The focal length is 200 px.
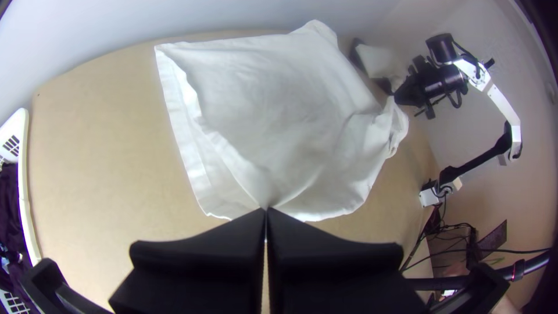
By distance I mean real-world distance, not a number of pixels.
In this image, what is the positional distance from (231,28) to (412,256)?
2.956ft

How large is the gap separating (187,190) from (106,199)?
0.135 metres

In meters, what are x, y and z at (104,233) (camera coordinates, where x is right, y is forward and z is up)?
(-0.237, 0.212, -0.107)

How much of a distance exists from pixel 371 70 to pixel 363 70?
30 mm

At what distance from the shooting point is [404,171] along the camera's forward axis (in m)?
0.498

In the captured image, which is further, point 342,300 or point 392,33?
point 392,33

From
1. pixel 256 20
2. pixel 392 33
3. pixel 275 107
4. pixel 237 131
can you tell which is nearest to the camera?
pixel 237 131

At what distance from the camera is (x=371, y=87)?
0.591 metres

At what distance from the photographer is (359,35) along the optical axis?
87.8 cm

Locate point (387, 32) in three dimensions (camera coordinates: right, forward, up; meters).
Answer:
(0.803, 0.924, 0.837)

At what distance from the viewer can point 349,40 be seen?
693mm

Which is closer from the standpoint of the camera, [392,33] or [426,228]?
[426,228]

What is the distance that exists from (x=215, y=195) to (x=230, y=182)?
1.24 inches

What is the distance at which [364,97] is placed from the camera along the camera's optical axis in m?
0.463

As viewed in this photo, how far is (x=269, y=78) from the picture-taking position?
16.65 inches

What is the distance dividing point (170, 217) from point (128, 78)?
0.281 meters

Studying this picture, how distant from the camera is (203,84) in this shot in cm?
35.7

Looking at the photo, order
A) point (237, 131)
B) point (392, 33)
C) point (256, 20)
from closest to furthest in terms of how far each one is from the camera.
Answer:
1. point (237, 131)
2. point (256, 20)
3. point (392, 33)

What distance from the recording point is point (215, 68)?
38.2 cm

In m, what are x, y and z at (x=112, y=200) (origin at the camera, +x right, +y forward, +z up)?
(-0.229, 0.234, -0.059)

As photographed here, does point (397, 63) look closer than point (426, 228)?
No

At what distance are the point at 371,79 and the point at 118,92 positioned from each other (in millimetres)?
759

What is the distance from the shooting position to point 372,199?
1.338ft
